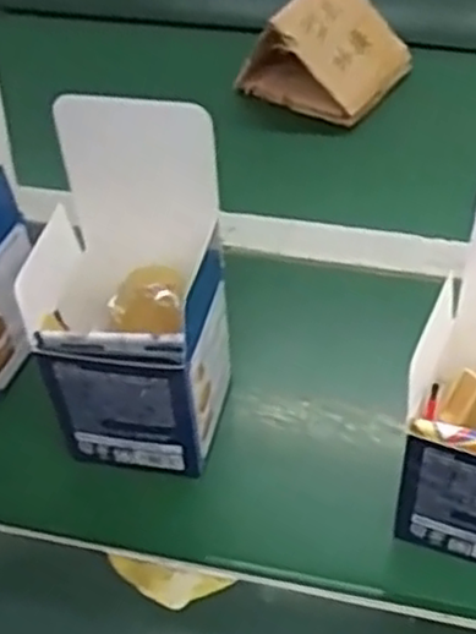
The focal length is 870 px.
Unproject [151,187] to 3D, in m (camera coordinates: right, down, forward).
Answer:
(-0.044, -0.063, 0.459)

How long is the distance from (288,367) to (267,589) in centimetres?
24.4

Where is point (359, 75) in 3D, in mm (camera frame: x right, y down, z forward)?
(100, -194, 754)

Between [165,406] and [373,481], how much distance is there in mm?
127

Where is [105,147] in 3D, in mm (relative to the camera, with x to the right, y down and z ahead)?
(-65, -82, 453)

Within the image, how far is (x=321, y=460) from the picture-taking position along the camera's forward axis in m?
0.503

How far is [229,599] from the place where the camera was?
1.439 feet

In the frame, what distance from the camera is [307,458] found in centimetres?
50.8

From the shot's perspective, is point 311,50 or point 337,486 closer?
point 337,486

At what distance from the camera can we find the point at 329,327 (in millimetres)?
658

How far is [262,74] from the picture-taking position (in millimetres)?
777

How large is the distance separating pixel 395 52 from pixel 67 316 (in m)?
0.427

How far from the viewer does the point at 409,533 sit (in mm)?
453

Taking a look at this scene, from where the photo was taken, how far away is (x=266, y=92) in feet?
2.556

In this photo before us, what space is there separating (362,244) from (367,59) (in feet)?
0.644

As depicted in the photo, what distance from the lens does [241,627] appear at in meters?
0.429

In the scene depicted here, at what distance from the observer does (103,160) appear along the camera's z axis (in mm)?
459

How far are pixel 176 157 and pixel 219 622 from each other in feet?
0.774

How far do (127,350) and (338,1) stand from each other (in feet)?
1.416

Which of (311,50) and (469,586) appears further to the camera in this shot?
(311,50)
